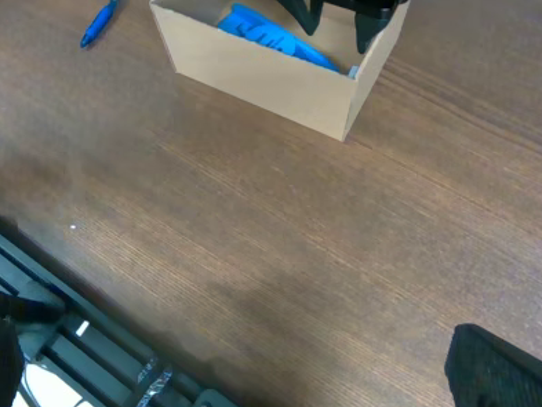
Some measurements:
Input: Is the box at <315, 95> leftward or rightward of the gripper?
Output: Right
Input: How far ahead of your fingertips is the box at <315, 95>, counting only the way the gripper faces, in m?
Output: About 0.305 meters
